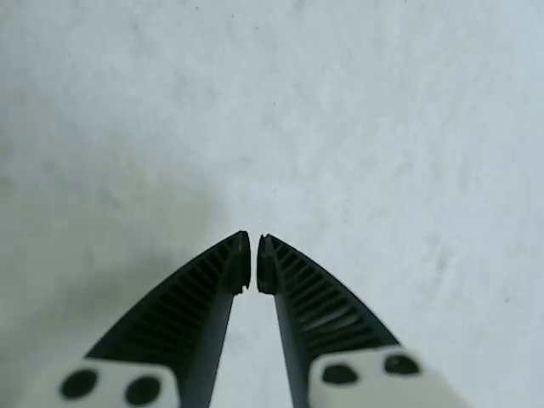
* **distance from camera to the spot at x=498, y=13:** 23.0 centimetres
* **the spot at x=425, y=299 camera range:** 19.9 centimetres
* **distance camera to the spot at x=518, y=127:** 23.3 centimetres
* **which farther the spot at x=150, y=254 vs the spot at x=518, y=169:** The spot at x=518, y=169
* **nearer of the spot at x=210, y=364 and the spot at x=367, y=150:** The spot at x=210, y=364
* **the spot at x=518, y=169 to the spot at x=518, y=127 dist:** 2.6 centimetres
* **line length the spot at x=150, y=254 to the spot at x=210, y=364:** 6.1 centimetres
